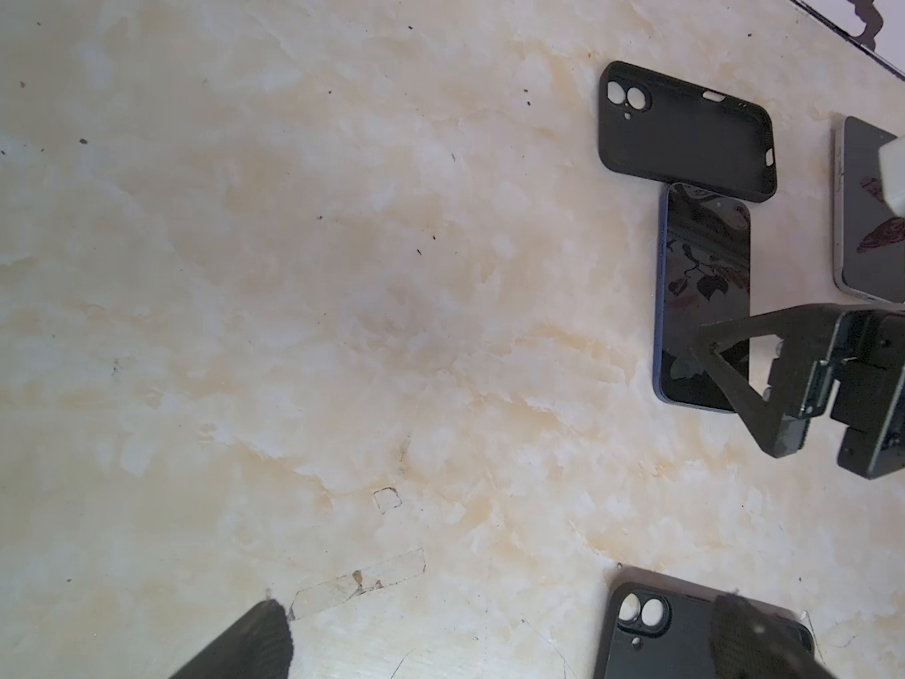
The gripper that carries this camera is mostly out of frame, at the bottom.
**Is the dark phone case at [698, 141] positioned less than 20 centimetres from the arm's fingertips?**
No

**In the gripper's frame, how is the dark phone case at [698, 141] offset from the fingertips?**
Right by 15.5 centimetres, up by 8.5 centimetres and forward by 30.5 centimetres

